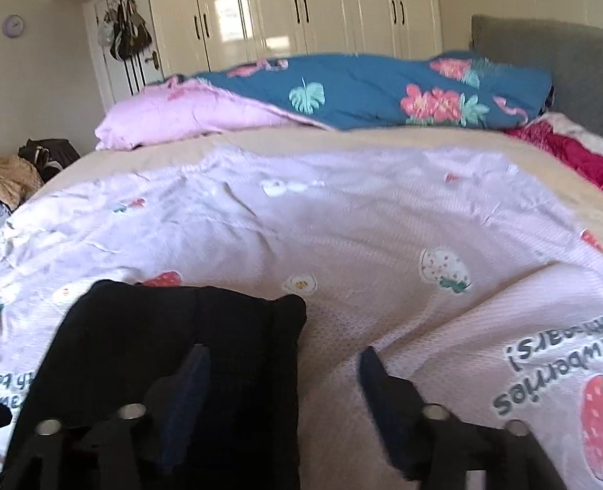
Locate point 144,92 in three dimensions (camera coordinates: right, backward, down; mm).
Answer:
(-677, -1094, -701)

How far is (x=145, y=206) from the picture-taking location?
46.5cm

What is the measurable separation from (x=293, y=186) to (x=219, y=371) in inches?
12.90

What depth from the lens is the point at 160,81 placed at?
118.5 centimetres

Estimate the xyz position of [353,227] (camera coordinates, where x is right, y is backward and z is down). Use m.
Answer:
(0.061, -0.352, -0.020)

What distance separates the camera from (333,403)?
0.182 m

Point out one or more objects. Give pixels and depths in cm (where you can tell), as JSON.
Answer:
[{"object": "bed", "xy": [410, 137], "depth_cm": 73.1}, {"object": "grey padded headboard", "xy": [583, 70]}, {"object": "blue floral quilt", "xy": [366, 93], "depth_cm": 78.5}, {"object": "pink strawberry-print sheet", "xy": [336, 228], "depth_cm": 35.5}, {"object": "round lilac clock", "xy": [14, 24]}, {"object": "red pillow", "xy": [583, 159]}]

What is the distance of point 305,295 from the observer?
0.273m

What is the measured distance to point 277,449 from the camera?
130 millimetres

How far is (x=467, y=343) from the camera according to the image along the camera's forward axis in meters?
0.204

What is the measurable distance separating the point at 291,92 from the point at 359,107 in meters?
0.215

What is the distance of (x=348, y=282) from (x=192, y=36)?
2.597 m

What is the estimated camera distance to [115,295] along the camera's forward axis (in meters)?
0.221

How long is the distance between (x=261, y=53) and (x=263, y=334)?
253.5cm

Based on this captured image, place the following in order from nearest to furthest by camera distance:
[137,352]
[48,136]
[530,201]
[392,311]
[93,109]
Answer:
1. [137,352]
2. [392,311]
3. [530,201]
4. [48,136]
5. [93,109]

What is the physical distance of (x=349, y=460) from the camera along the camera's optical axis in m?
0.148

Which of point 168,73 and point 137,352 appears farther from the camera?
point 168,73

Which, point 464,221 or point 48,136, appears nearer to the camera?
point 464,221
